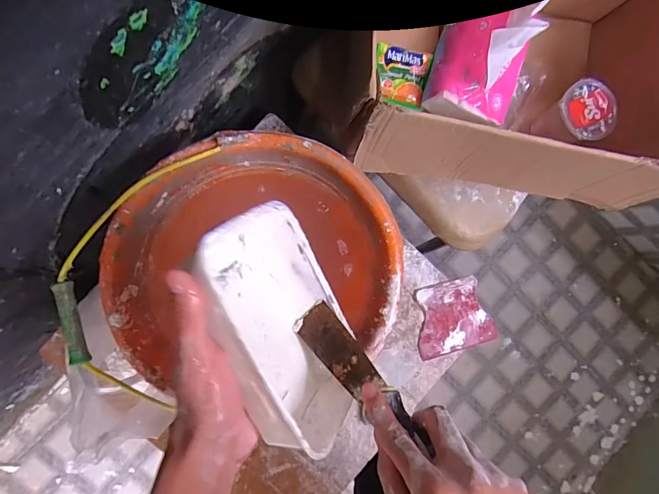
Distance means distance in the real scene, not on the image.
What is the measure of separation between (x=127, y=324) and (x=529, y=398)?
1.094 metres

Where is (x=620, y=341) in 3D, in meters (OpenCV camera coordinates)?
(0.832, 0.269, 1.104)

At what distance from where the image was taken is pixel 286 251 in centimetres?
33.9

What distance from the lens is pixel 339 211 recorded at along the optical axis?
44.4cm

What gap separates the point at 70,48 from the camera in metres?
0.259

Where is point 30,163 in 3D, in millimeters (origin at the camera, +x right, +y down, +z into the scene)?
(-229, -64, 320)

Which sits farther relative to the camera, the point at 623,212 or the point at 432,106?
the point at 623,212

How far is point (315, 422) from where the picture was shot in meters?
0.307

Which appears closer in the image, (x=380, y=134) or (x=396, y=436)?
(x=396, y=436)

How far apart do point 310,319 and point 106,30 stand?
0.254 m

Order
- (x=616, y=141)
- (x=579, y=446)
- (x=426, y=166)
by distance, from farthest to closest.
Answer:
(x=579, y=446) → (x=616, y=141) → (x=426, y=166)

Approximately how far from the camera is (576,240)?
1078 millimetres

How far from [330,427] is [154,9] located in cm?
32.4

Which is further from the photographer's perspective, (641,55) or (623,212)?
(623,212)

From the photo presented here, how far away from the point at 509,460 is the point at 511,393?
195mm

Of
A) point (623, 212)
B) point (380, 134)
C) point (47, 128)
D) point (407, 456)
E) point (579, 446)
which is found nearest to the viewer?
point (407, 456)

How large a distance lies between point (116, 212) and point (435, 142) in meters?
0.307

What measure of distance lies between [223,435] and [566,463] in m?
1.238

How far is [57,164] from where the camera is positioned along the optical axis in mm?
347

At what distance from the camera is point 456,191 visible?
0.536 meters

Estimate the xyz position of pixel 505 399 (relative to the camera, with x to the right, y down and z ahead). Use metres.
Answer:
(0.491, 0.422, 1.090)

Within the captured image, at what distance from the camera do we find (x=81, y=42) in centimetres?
26.2

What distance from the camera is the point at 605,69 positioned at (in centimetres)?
51.5
